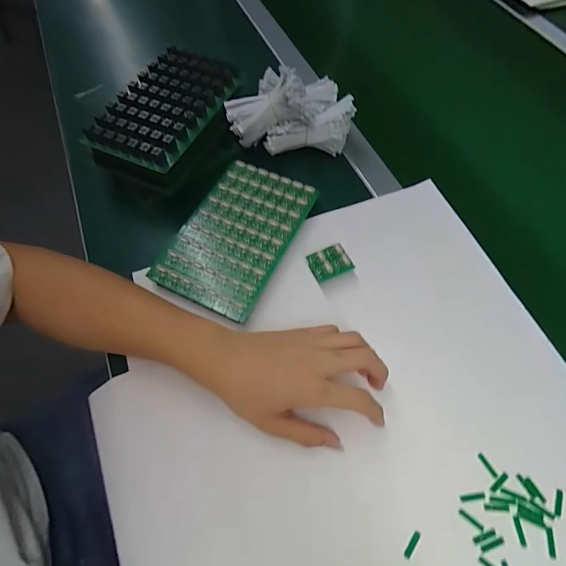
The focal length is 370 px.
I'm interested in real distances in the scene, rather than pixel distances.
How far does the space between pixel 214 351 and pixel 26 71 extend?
2.170 ft

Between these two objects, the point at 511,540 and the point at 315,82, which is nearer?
the point at 511,540

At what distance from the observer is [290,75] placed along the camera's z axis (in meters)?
0.426

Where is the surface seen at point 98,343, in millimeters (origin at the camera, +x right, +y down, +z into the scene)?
(-174, 57, 352)

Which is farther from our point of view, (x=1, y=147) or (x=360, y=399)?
(x=1, y=147)

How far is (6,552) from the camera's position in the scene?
0.348 metres

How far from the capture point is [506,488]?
312 mm

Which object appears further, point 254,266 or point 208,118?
point 208,118

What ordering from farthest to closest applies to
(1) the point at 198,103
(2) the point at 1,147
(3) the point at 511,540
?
(2) the point at 1,147, (1) the point at 198,103, (3) the point at 511,540

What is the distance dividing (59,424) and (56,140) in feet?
1.721

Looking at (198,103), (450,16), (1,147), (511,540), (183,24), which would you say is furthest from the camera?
(183,24)

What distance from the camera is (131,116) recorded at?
1.407 ft

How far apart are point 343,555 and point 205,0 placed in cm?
107.9

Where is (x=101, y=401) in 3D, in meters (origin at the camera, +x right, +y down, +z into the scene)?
(-0.178, 0.116, 0.365)

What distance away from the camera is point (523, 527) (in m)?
0.300

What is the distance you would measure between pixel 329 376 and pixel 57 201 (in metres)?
0.754

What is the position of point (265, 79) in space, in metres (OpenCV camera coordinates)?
(-0.023, -0.269, 0.493)

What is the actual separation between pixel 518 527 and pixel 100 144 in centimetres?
54.9

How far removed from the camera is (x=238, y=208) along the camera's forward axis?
17.35 inches

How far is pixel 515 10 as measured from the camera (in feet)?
2.238

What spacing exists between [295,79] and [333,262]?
8.48 inches

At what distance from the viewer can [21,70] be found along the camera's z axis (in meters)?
0.645

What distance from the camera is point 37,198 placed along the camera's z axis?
2.589ft
